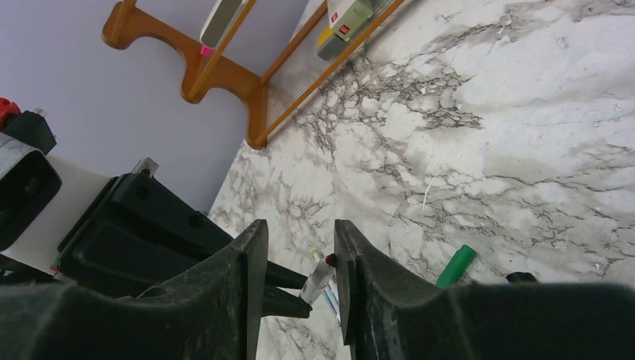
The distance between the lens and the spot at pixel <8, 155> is 5 in.
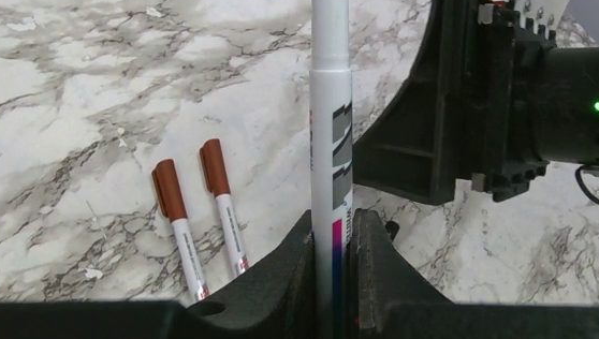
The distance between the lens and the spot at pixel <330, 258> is 4 in.
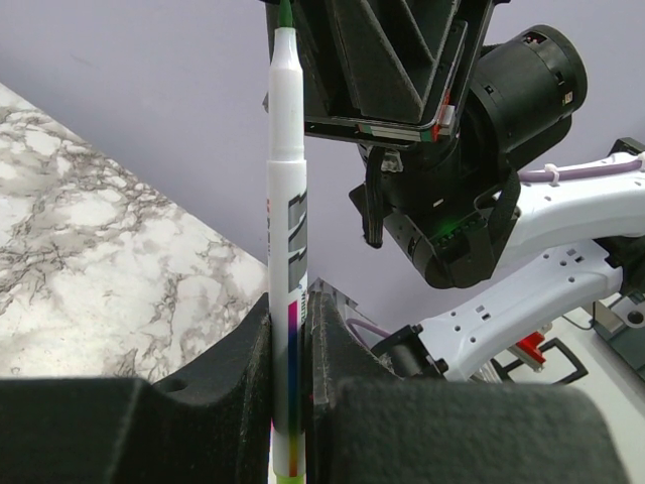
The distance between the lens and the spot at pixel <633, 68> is 25 in.
